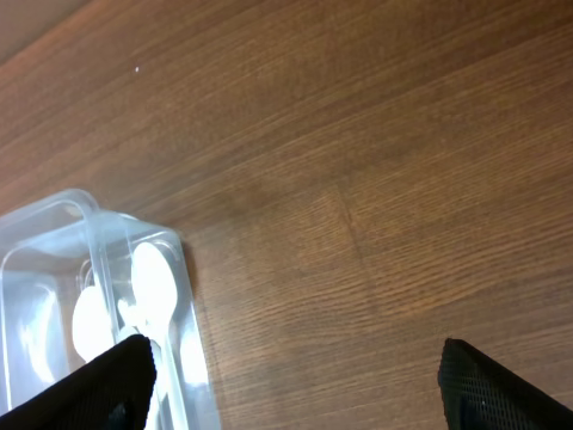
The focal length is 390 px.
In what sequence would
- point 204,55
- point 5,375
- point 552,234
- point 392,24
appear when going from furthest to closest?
point 5,375, point 204,55, point 392,24, point 552,234

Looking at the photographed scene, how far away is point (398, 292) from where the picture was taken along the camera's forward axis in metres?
0.252

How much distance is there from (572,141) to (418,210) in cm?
9.9

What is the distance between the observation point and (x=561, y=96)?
0.234 metres

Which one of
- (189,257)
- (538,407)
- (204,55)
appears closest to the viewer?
(538,407)

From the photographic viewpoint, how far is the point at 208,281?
30.2cm

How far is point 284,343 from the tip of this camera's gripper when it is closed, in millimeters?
188

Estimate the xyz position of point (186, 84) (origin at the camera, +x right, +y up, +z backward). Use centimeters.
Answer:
(-8.6, 11.3, -33.6)

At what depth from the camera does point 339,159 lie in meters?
0.279

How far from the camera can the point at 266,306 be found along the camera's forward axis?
28.3 cm

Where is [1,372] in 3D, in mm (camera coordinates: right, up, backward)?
(-264, -146, -364)

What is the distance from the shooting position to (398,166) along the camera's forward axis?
264mm

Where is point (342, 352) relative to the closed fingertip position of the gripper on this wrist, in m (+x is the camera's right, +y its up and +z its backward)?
(0.035, -0.058, -0.164)

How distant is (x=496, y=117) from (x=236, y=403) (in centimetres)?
26.5

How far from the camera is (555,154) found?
23.1cm

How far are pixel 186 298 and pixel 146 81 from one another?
0.647 feet

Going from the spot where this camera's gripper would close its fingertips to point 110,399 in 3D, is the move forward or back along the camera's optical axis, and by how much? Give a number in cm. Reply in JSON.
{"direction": "back", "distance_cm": 2.0}

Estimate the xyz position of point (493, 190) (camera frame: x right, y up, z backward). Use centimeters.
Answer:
(13.1, 1.6, -24.1)

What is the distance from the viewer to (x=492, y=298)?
0.233m

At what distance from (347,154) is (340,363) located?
14.4 cm

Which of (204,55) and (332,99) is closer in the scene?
(332,99)

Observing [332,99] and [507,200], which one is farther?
[332,99]

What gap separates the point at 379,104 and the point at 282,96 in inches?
2.98

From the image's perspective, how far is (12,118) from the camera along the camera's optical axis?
409 mm

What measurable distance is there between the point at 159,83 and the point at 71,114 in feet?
0.340

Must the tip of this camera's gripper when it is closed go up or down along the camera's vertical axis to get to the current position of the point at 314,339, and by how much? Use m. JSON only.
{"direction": "down", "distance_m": 0.052}

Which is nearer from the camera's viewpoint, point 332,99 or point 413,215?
point 413,215
